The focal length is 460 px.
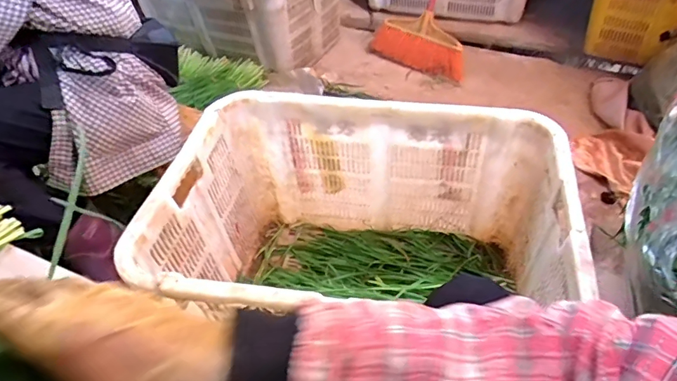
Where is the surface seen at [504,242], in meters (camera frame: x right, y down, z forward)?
(0.376, 0.118, 1.027)

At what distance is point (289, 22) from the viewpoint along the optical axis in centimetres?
147.0

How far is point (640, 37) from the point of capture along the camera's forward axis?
1308 mm

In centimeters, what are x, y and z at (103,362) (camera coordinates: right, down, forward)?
(-11.0, 8.1, 22.3)

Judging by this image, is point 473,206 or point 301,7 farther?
point 301,7

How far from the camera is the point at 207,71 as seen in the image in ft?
5.10

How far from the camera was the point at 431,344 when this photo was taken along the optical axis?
26.0 cm

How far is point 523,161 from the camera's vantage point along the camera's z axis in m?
0.89

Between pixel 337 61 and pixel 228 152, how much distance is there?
763mm

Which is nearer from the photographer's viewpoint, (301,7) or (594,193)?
(594,193)

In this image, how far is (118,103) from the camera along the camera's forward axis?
3.007 ft

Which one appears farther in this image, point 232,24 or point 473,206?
point 232,24

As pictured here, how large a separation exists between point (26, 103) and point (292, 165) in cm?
48.5

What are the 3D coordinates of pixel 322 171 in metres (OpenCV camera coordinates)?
(-0.034, -0.042, 1.039)

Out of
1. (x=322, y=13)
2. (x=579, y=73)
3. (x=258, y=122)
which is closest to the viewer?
(x=258, y=122)

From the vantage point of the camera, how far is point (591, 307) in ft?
0.95

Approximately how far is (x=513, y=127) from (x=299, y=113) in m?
0.41

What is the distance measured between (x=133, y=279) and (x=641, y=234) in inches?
28.48

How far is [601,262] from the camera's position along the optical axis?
1010 mm

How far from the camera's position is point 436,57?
5.096 feet

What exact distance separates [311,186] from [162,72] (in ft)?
1.29

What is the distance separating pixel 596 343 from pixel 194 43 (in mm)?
1617

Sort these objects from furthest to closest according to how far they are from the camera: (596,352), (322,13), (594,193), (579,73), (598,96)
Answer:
(322,13) → (579,73) → (598,96) → (594,193) → (596,352)
